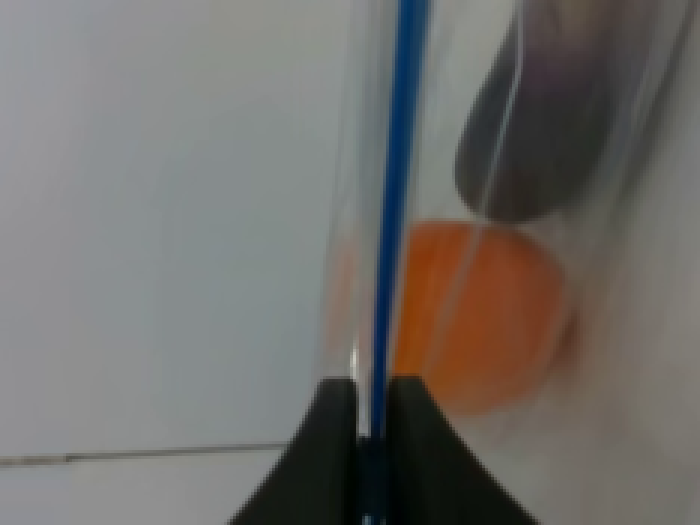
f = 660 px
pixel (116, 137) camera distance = 40.1 centimeters
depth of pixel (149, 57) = 40.0 centimeters
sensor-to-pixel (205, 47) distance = 40.5 centimeters
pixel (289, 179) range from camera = 42.2 centimeters
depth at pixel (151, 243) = 41.3 centimeters
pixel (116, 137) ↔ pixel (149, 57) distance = 5.2 centimeters
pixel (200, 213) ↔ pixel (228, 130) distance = 5.4 centimeters
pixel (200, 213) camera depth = 41.5 centimeters
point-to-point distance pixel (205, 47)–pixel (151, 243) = 12.4 centimeters
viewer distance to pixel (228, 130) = 41.3 centimeters
